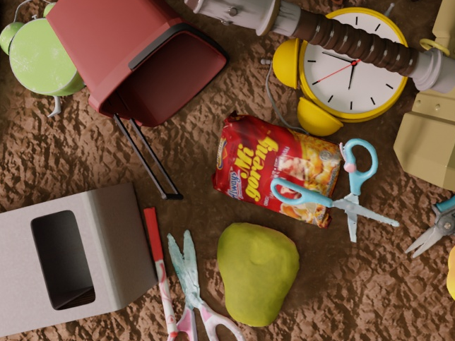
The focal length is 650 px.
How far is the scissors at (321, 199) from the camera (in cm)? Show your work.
Edges: (271, 192), (376, 153)
Actual size across the view ≈ 10.8 cm
Size in the image = √((376 − 271)² + (192 − 153)²) = 112 px
Depth = focal length × actual size / size in the image = 650 × 10.8 / 112 = 62.7 cm
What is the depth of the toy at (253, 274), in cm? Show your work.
Edges: (258, 224), (258, 327)
Actual size across the view ≈ 10.7 cm
Size in the image = 327 − 224 = 103 px
Depth = focal length × actual size / size in the image = 650 × 10.7 / 103 = 67.5 cm
